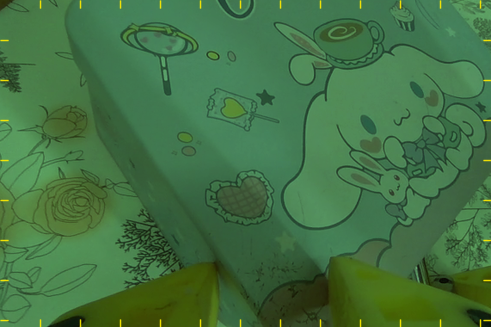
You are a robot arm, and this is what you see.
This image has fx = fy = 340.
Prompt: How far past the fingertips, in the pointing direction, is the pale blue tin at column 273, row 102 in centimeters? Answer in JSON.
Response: {"answer_cm": 3.7}

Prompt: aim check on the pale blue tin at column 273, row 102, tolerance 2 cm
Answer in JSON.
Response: {"answer": false}

